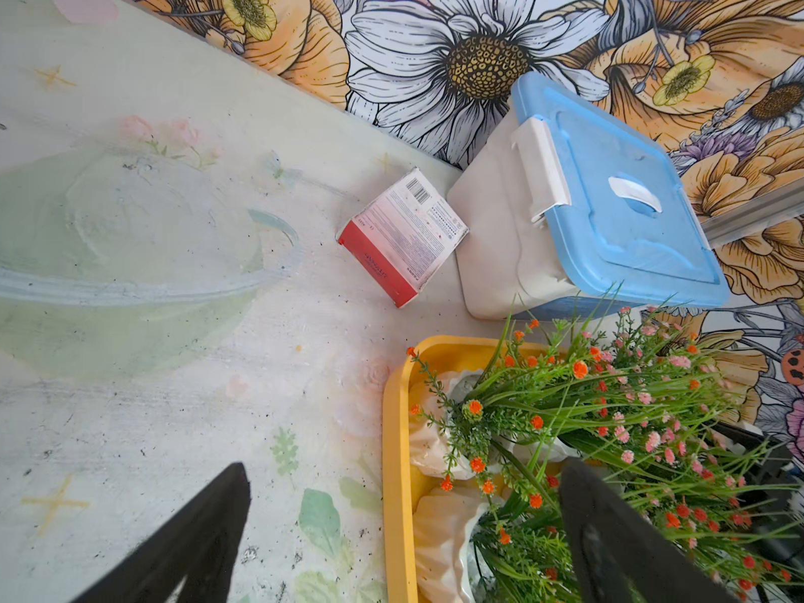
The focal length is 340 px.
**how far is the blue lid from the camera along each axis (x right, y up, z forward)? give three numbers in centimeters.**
(24.0, 4.3, 35.3)

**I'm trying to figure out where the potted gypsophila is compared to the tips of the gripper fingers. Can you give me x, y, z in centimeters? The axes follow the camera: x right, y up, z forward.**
(17.6, -3.0, 18.0)

